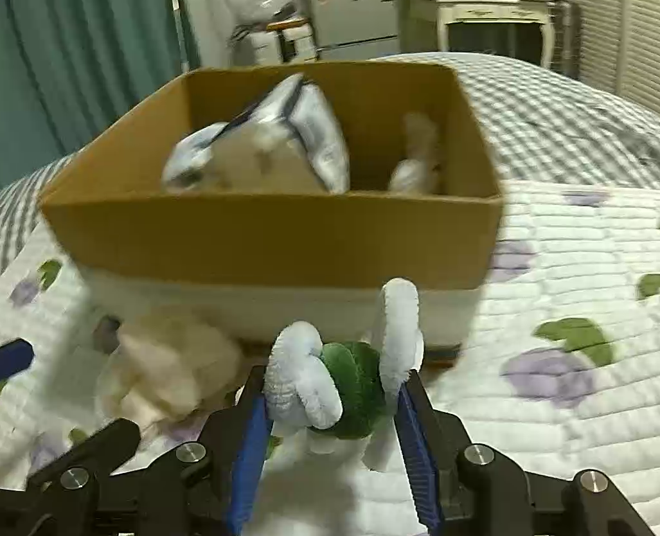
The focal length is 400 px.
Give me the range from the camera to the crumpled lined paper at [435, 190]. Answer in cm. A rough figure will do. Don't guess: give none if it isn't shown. none
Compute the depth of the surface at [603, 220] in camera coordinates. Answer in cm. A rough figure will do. 26 centimetres
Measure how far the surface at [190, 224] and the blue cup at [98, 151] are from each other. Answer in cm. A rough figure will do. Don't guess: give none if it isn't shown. none
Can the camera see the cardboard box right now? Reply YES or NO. YES
